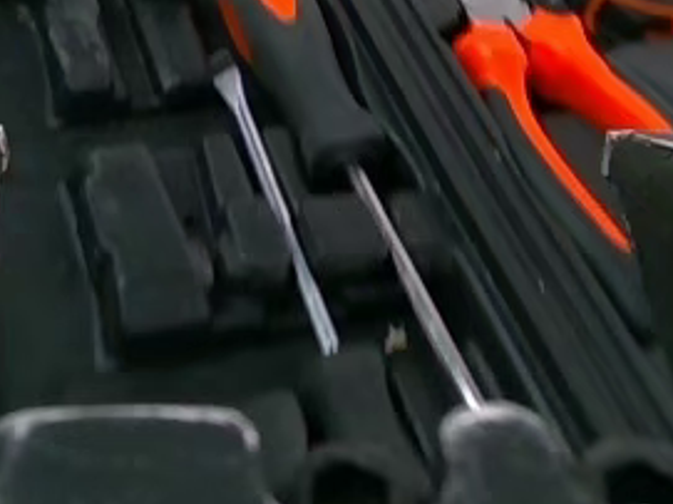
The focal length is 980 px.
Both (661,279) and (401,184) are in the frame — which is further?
(401,184)

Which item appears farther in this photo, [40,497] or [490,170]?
[490,170]

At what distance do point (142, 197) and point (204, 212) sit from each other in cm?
1.6

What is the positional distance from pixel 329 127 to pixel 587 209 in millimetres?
67

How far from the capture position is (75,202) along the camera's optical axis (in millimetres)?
241

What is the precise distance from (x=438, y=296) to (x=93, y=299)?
0.269 ft

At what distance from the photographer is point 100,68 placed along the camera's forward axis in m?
0.26

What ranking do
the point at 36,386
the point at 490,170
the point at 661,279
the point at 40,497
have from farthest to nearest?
the point at 490,170, the point at 36,386, the point at 661,279, the point at 40,497

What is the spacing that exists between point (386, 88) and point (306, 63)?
23 millimetres

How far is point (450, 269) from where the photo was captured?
24.1 centimetres

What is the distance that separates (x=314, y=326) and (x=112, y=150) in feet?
0.22

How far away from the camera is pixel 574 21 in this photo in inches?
11.53

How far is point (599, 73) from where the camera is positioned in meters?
0.28

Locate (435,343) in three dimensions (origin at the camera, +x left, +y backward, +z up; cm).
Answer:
(-2.2, -22.9, -2.0)

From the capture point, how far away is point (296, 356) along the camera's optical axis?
22.6cm

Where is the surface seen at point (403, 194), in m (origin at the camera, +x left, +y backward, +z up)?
(-0.016, -0.250, 0.015)

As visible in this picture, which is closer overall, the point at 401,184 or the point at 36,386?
the point at 36,386

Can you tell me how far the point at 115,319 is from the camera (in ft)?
0.71

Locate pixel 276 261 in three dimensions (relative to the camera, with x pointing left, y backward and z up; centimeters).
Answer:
(1.4, -23.1, -0.2)

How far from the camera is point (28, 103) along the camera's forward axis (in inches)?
10.17

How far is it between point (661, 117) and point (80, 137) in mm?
157

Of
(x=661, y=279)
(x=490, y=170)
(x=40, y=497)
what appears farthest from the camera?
(x=490, y=170)

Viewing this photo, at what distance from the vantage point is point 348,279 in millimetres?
235
